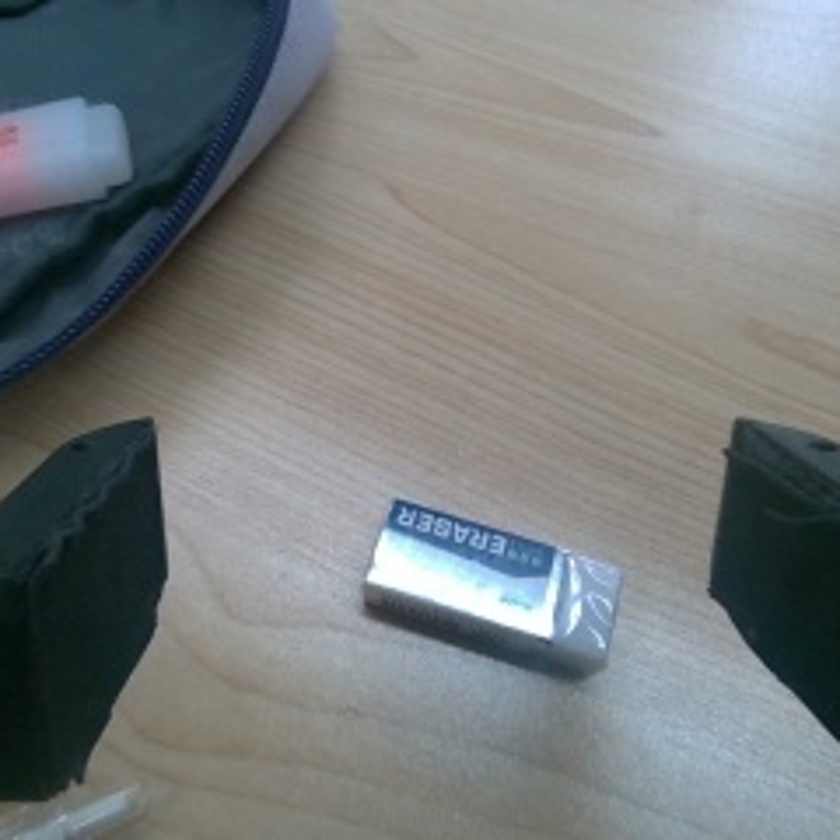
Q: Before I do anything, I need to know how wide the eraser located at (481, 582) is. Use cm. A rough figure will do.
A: About 2 cm.
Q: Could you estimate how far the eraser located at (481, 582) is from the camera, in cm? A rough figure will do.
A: About 13 cm.
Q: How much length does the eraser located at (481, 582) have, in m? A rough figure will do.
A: About 0.04 m.
